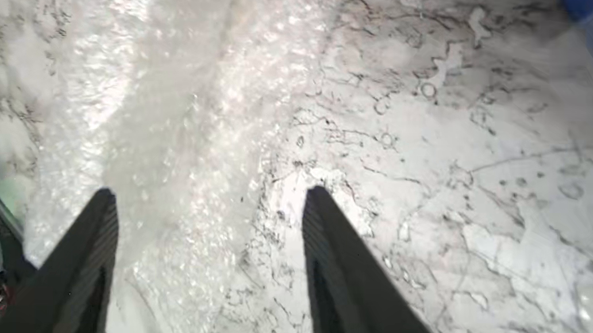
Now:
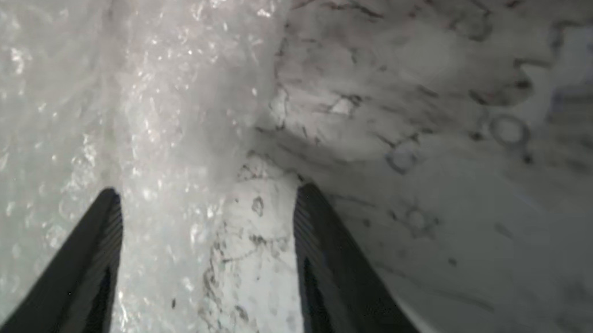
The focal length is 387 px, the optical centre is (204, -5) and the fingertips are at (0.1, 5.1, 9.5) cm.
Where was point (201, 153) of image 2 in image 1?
[268, 109]
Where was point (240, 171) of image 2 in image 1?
[291, 121]
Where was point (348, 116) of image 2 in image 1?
[356, 85]
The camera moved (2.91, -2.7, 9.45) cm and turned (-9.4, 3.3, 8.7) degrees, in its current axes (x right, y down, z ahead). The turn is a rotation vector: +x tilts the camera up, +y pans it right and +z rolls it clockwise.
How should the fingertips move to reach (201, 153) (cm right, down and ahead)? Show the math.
Match in image 1: (268, 109)
Lens distortion: small
Corrected for the turn = (268, 109) rotated by (9.4, -3.3, -8.7) degrees = (255, 33)
Shift in y = 33 - 153 = -120 px
Pixels from centre = 33 - (-5) = 38 px
Depth = (focal length × move down - pixels from centre × move ahead) / shift = (387 × (-2.7) - 38 × 9.45) / (-120) = (-1044.9 - 359.1) / (-120) = -1404 / (-120) = 11.7 cm
Right of the camera ≈ -0.1 cm
Down from the camera ≈ 4.4 cm
From the fingertips = (right, down, depth) - fingertips = (-0.1, 4.4, 11.7) - (0.1, 5.1, 9.5) = (-0.2, -0.7, 2.2) cm
Between the fingers? no
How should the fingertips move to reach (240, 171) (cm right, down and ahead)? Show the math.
Match in image 1: (291, 121)
Lens distortion: small
Corrected for the turn = (291, 121) rotated by (9.4, -3.3, -8.7) degrees = (278, 41)
Shift in y = 41 - 171 = -130 px
Pixels from centre = 41 - (-5) = 46 px
Depth = (focal length × move down - pixels from centre × move ahead) / shift = (387 × (-2.7) - 46 × 9.45) / (-130) = (-1044.9 - 434.7) / (-130) = -1479.6 / (-130) = 11.4 cm
Right of the camera ≈ 1.1 cm
Down from the camera ≈ 4.9 cm
From the fingertips = (right, down, depth) - fingertips = (1.1, 4.9, 11.4) - (0.1, 5.1, 9.5) = (1.0, -0.2, 1.9) cm
Between the fingers? no
